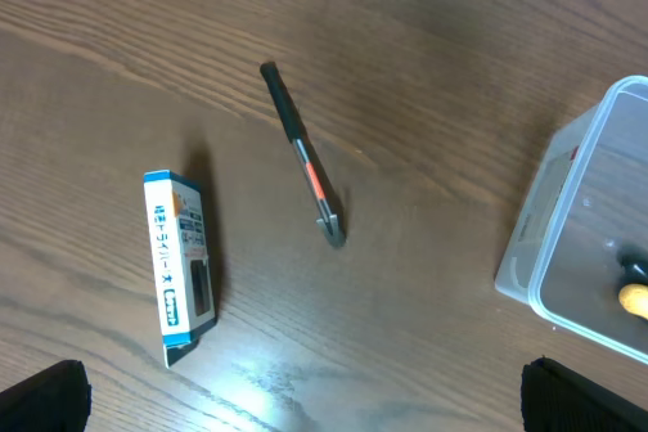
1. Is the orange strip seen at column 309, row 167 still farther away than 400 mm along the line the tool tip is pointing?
no
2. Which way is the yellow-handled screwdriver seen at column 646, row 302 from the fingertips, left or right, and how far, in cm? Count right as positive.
+27.8
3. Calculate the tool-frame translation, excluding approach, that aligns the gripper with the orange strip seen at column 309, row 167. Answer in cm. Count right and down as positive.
[-0.7, +4.3]
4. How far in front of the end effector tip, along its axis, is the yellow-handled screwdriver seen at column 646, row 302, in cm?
21.6
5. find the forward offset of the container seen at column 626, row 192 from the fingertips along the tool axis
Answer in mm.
290
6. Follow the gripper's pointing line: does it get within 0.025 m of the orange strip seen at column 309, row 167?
no
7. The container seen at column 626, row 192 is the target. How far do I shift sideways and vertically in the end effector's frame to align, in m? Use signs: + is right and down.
[+0.287, +0.063]
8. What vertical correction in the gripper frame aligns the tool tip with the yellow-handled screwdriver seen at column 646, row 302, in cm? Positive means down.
+13.5
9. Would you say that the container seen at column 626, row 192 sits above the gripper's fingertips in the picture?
yes
